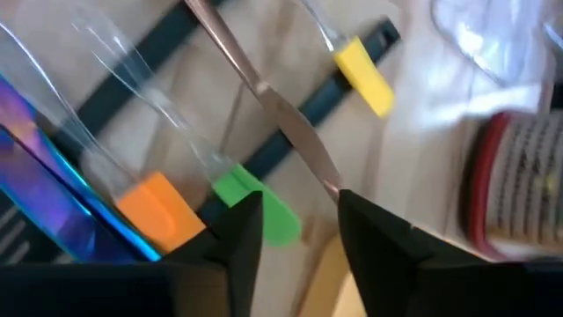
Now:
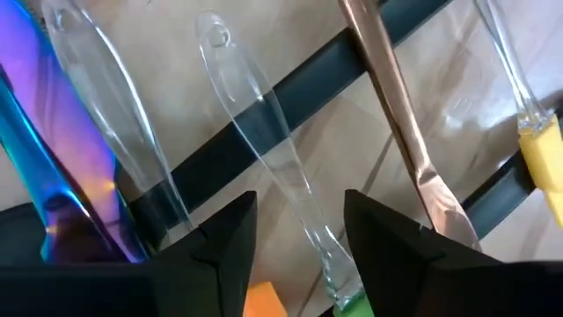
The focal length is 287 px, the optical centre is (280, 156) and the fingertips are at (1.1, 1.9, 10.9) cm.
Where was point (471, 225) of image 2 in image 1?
[303, 116]
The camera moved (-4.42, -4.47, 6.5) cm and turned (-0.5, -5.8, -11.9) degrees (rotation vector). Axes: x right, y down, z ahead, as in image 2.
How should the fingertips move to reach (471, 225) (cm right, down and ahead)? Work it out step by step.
Match in image 1: (303, 116)
Lens distortion: small
Corrected for the turn = (303, 116) rotated by (0.5, 5.8, 11.9) degrees = (341, 122)
Parallax in x = 341 - 471 = -130 px
Pixels from centre = 341 - 280 = 61 px
Depth = (focal length * move right - pixels from centre * move ahead) / parallax = (287 * (-4.42) - 61 * 6.5) / (-130) = (-1268.54 - 396.5) / (-130) = -1665.04 / (-130) = 12.8 cm
Right of the camera = (x - centre x) * depth / focal length = (471 - 280) * 12.8 / 287 = 8.5 cm
Down from the camera = (y - centre y) * depth / focal length = (225 - 156) * 12.8 / 287 = 3.1 cm
Offset = (right, down, depth) - fingertips = (8.5, 3.1, 12.8) - (1.1, 1.9, 10.9) = (7.4, 1.2, 1.9) cm
Would closing now pinch that exact spot? no
